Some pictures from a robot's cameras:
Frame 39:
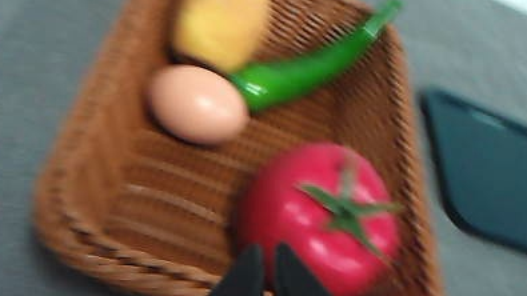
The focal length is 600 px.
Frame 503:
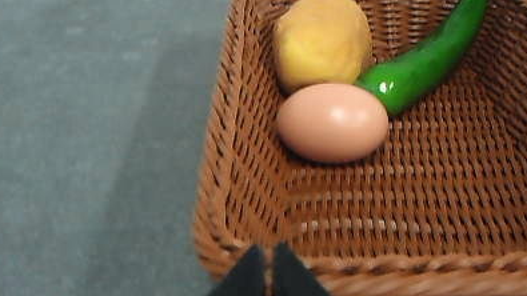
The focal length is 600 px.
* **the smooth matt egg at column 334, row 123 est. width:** 6 cm
